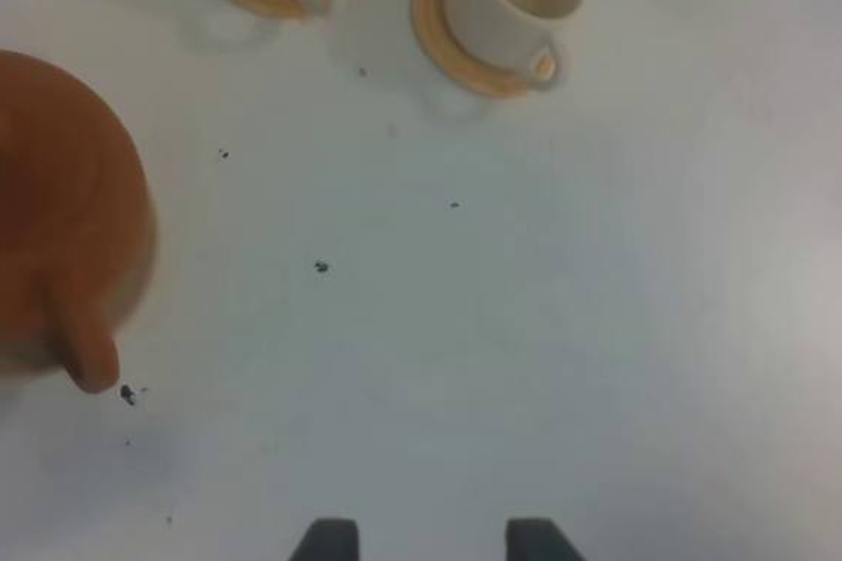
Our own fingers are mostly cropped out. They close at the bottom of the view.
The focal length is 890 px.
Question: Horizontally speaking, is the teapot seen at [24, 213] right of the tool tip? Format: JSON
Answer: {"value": false}

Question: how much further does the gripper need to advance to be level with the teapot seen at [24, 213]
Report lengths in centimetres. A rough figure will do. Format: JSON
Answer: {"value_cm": 14}

